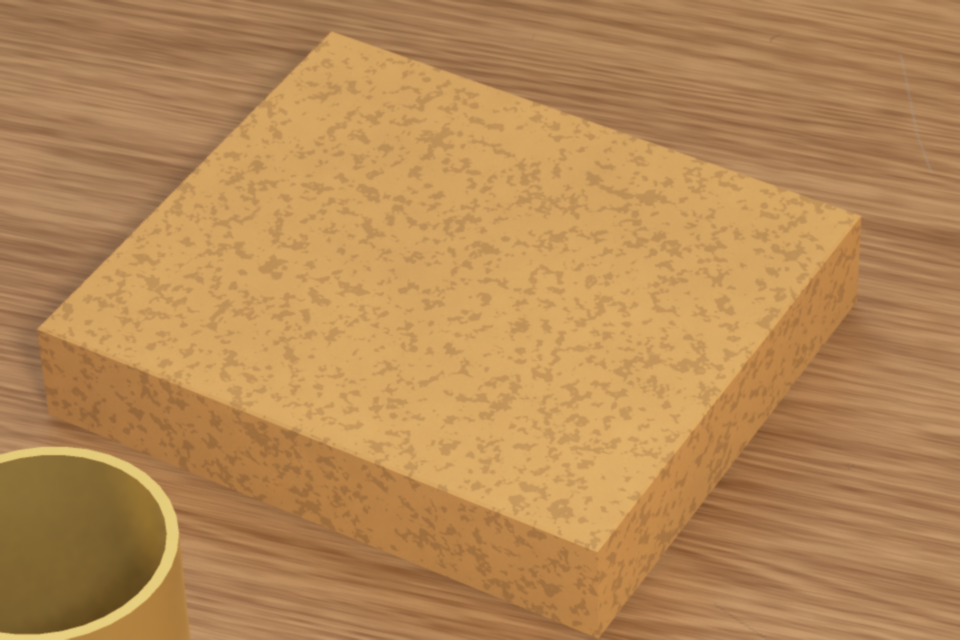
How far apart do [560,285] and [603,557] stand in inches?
4.11

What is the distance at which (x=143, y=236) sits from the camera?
1129 mm

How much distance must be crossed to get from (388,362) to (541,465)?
0.197ft

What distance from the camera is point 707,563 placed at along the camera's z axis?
3.520 feet

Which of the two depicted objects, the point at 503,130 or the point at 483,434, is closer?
the point at 483,434

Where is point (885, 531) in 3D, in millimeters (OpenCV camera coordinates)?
(113, 59, 1080)

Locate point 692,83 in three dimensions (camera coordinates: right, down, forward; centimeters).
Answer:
(6.8, -7.5, 123.1)

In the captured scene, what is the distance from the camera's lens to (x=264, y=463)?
1.08 meters

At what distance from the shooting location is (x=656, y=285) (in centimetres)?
110.7

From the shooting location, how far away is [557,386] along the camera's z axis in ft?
3.53

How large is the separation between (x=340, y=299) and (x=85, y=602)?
128mm

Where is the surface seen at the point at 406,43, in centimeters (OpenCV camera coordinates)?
(-2.4, -8.9, 125.1)

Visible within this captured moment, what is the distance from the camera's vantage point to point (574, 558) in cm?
103.6

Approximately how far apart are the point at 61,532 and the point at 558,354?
0.16 metres

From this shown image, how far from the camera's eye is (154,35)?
1.26 meters

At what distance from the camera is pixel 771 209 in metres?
1.13

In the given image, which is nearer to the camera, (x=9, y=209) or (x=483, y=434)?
(x=483, y=434)

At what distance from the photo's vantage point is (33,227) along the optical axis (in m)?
1.19

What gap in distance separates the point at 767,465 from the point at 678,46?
0.20m

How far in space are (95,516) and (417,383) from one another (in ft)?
0.37

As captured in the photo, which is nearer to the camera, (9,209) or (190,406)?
(190,406)
